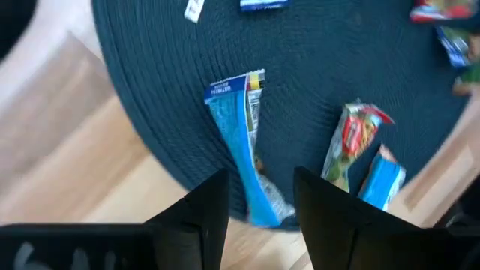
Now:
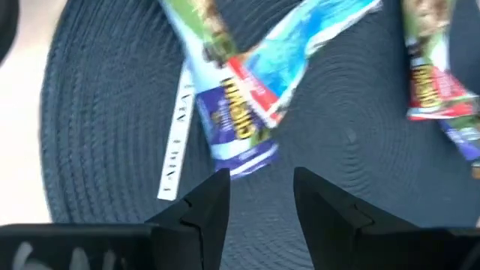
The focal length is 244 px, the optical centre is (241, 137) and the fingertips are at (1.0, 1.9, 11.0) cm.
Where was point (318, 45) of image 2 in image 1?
out of view
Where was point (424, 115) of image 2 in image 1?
[425, 13]
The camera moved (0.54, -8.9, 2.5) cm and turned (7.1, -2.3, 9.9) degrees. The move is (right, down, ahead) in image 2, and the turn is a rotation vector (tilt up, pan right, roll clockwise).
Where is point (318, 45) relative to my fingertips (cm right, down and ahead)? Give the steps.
Same point in image 1: out of view, so can't triangulate
Estimated depth: about 14.7 cm
Right of the camera = (x - centre x) * depth / focal length = (318 - 241) * 14.7 / 244 = 4.6 cm
Down from the camera = (y - centre y) * depth / focal length = (45 - 137) * 14.7 / 244 = -5.5 cm
From the fingertips = (right, down, depth) - fingertips = (4.6, -5.5, 14.7) - (1.0, 1.9, 11.0) = (3.6, -7.4, 3.7) cm
Between the fingers? no
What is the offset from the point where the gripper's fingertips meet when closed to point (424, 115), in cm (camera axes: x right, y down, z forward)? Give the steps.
Same point in image 1: (425, 13)
Lens distortion: small
With the camera's turn undone = (425, 13) rotated by (-7.1, 2.3, -9.9) degrees = (408, 17)
Parallax in y = 17 - 115 = -98 px
Pixels from centre = 17 - 137 = -120 px
Depth = (focal length * move down - pixels from centre * move ahead) / parallax = (244 * (-8.9) - (-120) * 2.5) / (-98) = (-2171.6 - (-300)) / (-98) = -1871.6 / (-98) = 19.1 cm
Right of the camera: about 14.5 cm
Down from the camera: about -1.7 cm
From the fingertips = (right, down, depth) - fingertips = (14.5, -1.7, 19.1) - (1.0, 1.9, 11.0) = (13.5, -3.6, 8.1) cm
Between the fingers? no
